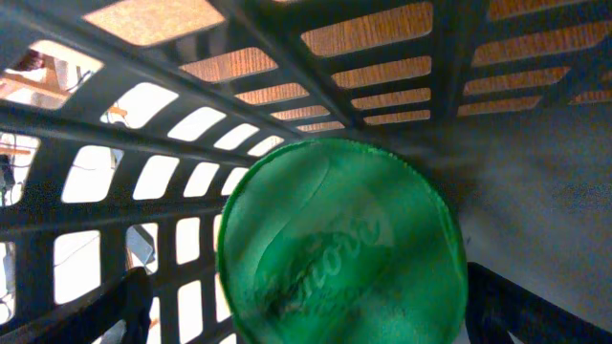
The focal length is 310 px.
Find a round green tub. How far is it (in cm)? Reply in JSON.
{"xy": [339, 239], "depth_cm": 7.7}
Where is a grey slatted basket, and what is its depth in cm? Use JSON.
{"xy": [535, 191], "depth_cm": 13.1}
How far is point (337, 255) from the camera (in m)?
0.077
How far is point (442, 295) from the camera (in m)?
0.069
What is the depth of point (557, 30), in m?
0.064
